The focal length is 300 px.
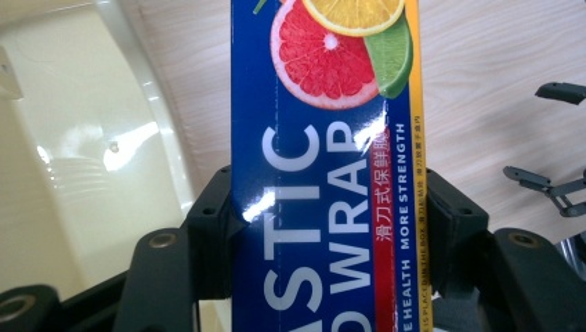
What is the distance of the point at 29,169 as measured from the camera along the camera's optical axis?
0.909 ft

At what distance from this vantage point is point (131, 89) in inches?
12.04

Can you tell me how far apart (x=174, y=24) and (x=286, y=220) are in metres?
0.305

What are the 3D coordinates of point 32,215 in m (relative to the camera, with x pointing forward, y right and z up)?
(0.262, -0.230, -0.043)

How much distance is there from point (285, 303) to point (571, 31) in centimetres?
54.5

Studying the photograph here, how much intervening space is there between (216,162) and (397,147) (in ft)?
0.869

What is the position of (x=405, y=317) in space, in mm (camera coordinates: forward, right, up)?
(78, 29, -39)

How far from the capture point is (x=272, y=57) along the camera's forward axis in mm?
82

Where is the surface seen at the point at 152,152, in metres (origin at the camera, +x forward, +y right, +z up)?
(0.312, -0.147, 0.014)

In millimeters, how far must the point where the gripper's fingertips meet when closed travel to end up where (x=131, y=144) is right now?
264

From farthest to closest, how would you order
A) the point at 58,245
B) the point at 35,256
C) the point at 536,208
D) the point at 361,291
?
the point at 536,208 > the point at 58,245 > the point at 35,256 > the point at 361,291

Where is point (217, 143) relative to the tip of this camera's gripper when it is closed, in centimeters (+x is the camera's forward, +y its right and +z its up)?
(20.8, -9.1, 3.2)

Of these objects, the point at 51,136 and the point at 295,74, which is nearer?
the point at 295,74

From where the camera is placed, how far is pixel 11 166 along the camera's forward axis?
0.849 feet

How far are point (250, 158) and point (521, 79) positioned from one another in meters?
0.457

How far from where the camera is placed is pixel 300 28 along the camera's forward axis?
0.270 feet

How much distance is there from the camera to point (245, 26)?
82 millimetres

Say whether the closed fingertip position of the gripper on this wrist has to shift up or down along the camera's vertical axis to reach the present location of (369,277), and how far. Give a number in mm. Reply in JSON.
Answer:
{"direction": "down", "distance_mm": 21}

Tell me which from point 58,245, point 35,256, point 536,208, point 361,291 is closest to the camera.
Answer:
point 361,291

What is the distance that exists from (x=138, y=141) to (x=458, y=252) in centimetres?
31.3

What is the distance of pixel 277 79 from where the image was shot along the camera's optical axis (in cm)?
8.2

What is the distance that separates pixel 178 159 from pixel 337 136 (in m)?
0.245

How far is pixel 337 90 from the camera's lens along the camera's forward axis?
0.268ft

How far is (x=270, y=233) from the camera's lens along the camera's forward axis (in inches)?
3.09

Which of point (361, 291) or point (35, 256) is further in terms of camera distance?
point (35, 256)

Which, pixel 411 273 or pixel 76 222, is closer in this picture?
pixel 411 273

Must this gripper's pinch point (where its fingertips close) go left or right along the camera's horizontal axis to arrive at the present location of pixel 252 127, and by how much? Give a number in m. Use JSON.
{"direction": "left", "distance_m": 0.021}
